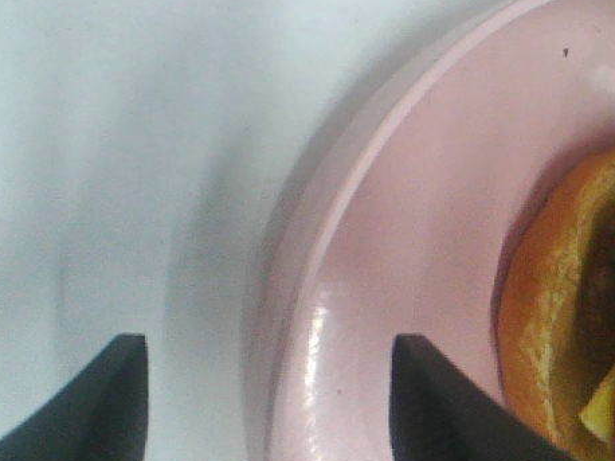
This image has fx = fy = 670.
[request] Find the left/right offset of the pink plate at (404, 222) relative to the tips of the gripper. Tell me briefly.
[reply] Something like 1.5 inches right.
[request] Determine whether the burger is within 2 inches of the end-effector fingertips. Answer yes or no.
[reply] no
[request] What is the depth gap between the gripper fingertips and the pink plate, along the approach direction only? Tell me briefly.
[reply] It's 2.7 inches.
